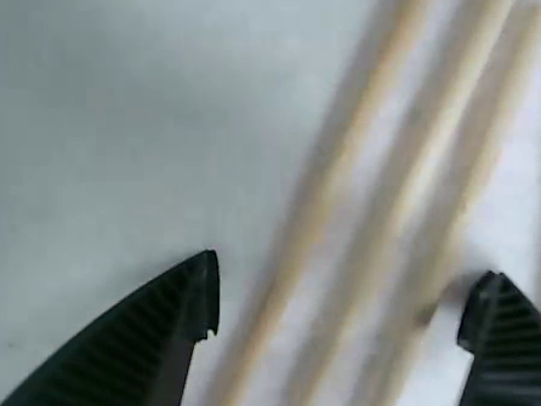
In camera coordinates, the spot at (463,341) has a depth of 5 inches.
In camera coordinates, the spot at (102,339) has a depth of 4 inches.
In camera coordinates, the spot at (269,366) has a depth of 5 inches.
